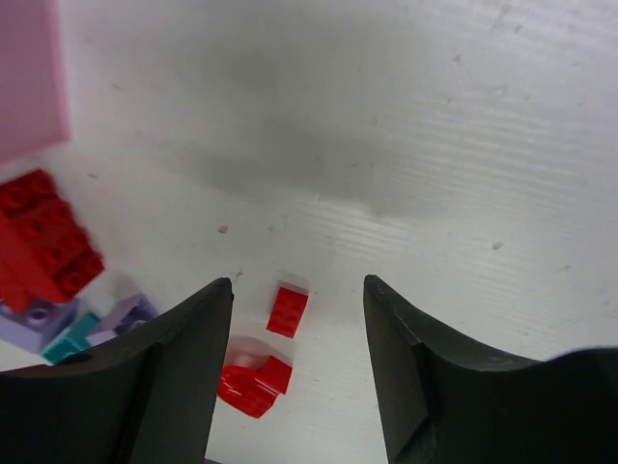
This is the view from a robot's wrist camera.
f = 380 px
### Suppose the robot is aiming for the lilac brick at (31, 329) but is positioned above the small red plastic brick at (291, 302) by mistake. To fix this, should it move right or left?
Left.

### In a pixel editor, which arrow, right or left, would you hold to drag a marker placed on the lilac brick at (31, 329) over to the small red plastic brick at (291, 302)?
Right.

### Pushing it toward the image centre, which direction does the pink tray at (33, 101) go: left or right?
Right.

